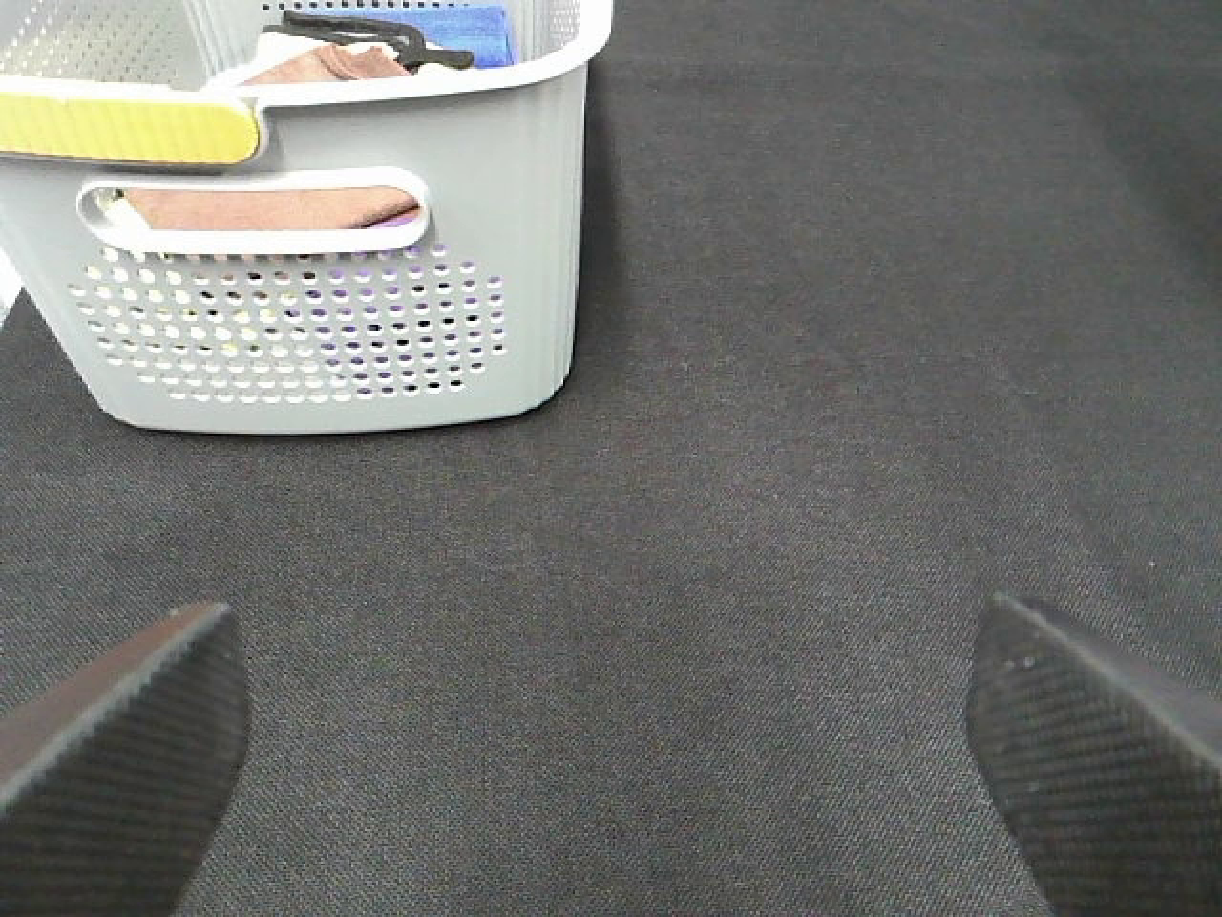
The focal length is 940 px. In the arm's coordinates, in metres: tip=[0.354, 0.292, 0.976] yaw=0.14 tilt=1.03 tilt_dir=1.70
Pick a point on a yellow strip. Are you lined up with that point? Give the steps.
Yellow strip: pixel (125, 125)
Where the gripper would land if lowered vertically: below the picture
Gap right in the picture ≈ -0.143 m
Gap up in the picture ≈ 0.200 m
Picture right, in the arm's axes = (cos(yaw), sin(yaw)) = (cos(0.14), sin(0.14)) = (0.990, 0.140)
Picture up, in the arm's axes = (-sin(yaw), cos(yaw)) = (-0.140, 0.990)
Move = gap right · picture right + gap up · picture up = -0.143 · (0.990, 0.140) + 0.200 · (-0.140, 0.990) = (-0.170, 0.178) m
New position = tip + move = (0.354, 0.292) + (-0.170, 0.178) = (0.184, 0.470) m
Length of the move = √((-0.170)² + 0.178²) = 0.246 m
Lined up (within 0.02 m)? 0.246 ≥ 0.02, so no
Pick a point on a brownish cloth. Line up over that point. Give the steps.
Brownish cloth: pixel (258, 201)
Where the gripper would land if lowered vertically: below the picture
Gap right in the picture ≈ -0.120 m
Gap up in the picture ≈ 0.224 m
Picture right, in the arm's axes = (cos(yaw), sin(yaw)) = (cos(0.14), sin(0.14)) = (0.990, 0.140)
Picture up, in the arm's axes = (-sin(yaw), cos(yaw)) = (-0.140, 0.990)
Move = gap right · picture right + gap up · picture up = -0.120 · (0.990, 0.140) + 0.224 · (-0.140, 0.990) = (-0.150, 0.205) m
New position = tip + move = (0.354, 0.292) + (-0.150, 0.205) = (0.204, 0.497) m
Length of the move = √((-0.150)² + 0.205²) = 0.254 m
Lined up to begin with (within 0.02 m)? 0.254 ≥ 0.02, so no
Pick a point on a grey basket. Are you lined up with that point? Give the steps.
Grey basket: pixel (327, 287)
Where the gripper would land if lowered vertically: below the picture
Gap right in the picture ≈ -0.099 m
Gap up in the picture ≈ 0.210 m
Picture right, in the arm's axes = (cos(yaw), sin(yaw)) = (cos(0.14), sin(0.14)) = (0.990, 0.140)
Picture up, in the arm's axes = (-sin(yaw), cos(yaw)) = (-0.140, 0.990)
Move = gap right · picture right + gap up · picture up = -0.099 · (0.990, 0.140) + 0.210 · (-0.140, 0.990) = (-0.127, 0.194) m
New position = tip + move = (0.354, 0.292) + (-0.127, 0.194) = (0.227, 0.486) m
Length of the move = √((-0.127)² + 0.194²) = 0.232 m
Lined up (within 0.02 m)? 0.232 ≥ 0.02, so no
